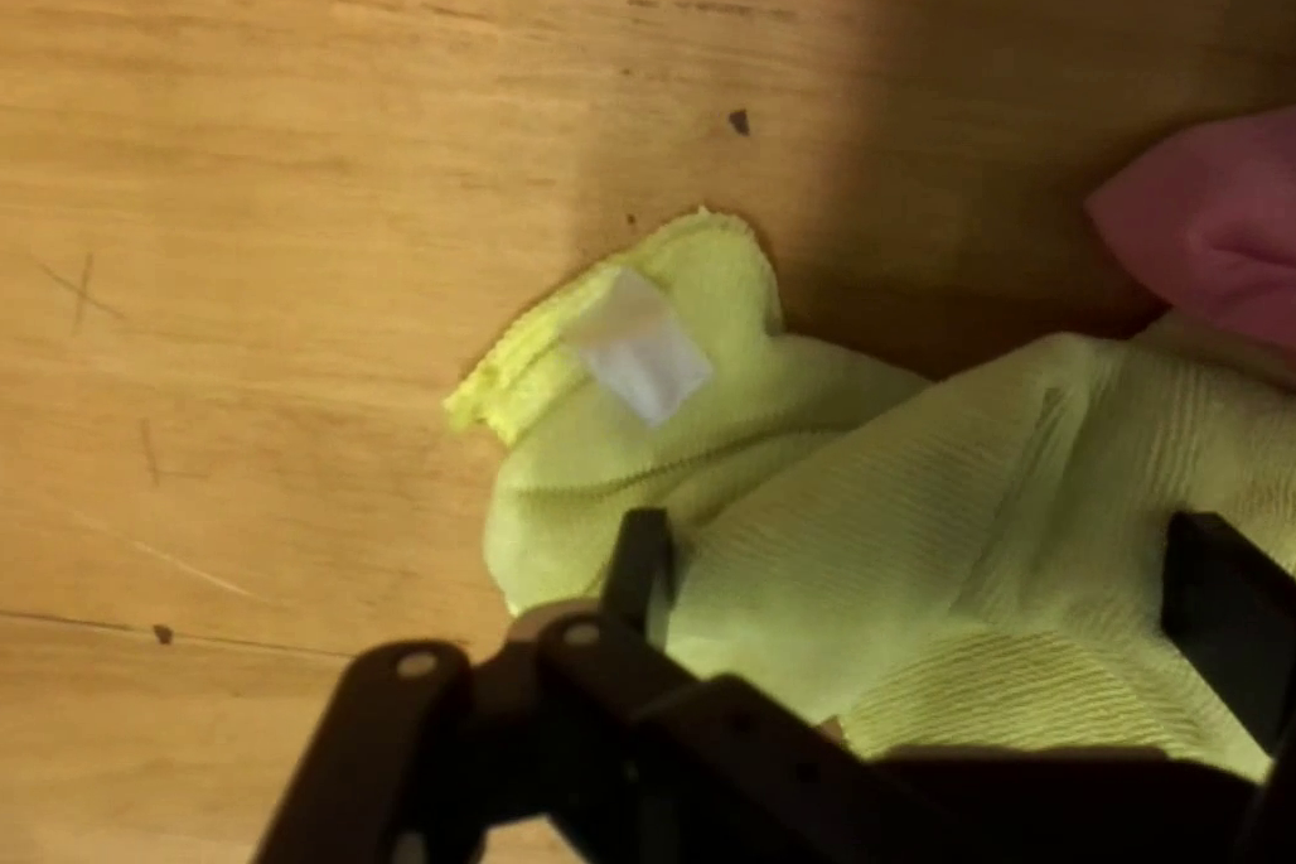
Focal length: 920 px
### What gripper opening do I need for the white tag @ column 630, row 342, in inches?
1.0 inches.

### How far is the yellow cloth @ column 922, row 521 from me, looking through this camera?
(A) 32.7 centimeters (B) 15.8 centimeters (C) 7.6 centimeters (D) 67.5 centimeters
B

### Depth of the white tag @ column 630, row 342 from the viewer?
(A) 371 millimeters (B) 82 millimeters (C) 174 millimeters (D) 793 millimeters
C

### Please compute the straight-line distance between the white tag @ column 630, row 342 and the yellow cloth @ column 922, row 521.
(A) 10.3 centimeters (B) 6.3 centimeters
B

